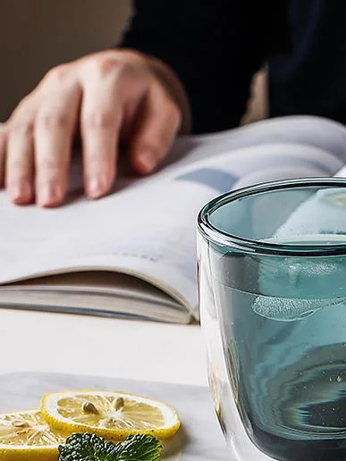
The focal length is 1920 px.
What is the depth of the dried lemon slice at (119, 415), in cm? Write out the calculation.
Opposite edges: (40, 412), (180, 420)
Physical size ~ 5.6 cm
Apparent size = sqrt((180 - 40)**2 + (420 - 412)**2) = 140 px
Depth = focal length * physical size / apparent size = 1920 * 5.6 / 140 = 76.8 cm
